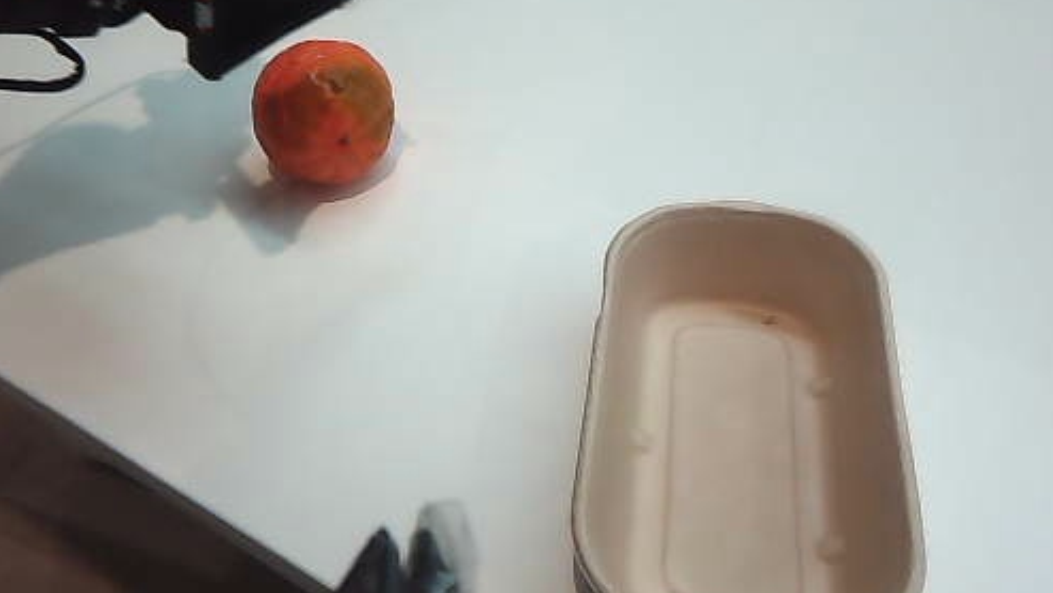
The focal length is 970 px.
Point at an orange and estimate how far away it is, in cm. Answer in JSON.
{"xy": [325, 92], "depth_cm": 48.2}
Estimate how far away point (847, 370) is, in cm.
39.8
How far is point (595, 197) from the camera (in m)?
0.503
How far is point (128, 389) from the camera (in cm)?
43.9
